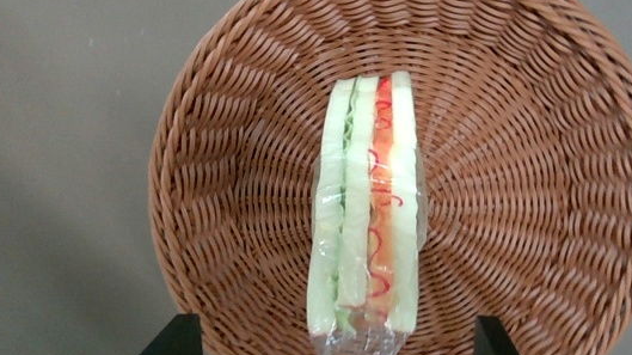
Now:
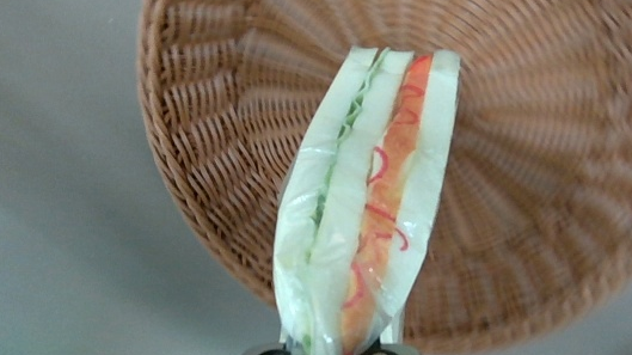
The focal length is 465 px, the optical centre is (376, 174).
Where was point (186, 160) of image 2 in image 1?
[184, 235]
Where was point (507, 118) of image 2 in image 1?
[481, 222]
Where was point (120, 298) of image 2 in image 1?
out of view
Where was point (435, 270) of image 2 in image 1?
[407, 353]
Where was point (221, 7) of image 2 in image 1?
[239, 99]
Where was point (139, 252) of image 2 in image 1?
[96, 323]
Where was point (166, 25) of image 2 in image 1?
[190, 111]
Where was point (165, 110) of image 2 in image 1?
[173, 187]
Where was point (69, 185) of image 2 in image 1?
[32, 247]
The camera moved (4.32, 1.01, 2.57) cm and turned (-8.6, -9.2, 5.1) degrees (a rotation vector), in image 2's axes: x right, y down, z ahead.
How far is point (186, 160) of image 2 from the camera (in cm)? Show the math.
Match in image 1: (184, 235)
Lens distortion: small
With the camera's turn undone = (184, 235) rotated by (8.6, 9.2, -5.1) degrees = (271, 176)
Parallax in x = 271 - 186 = 85 px
Pixels from centre = 271 - 376 = -105 px
Depth = (focal length × move right - pixels from centre × move ahead) / parallax = (465 × 4.32 - (-105) × 2.57) / 85 = (2008.8 - (-269.85)) / 85 = 2278.65 / 85 = 26.8 cm
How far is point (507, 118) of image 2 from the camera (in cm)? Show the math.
Match in image 1: (481, 222)
Lens distortion: small
With the camera's turn undone = (481, 222) rotated by (8.6, 9.2, -5.1) degrees = (564, 139)
Parallax in x = 564 - 507 = 57 px
Pixels from centre = 564 - 376 = 188 px
Depth = (focal length × move right - pixels from centre × move ahead) / parallax = (465 × 4.32 - 188 × 2.57) / 57 = (2008.8 - 483.16) / 57 = 1525.64 / 57 = 26.8 cm
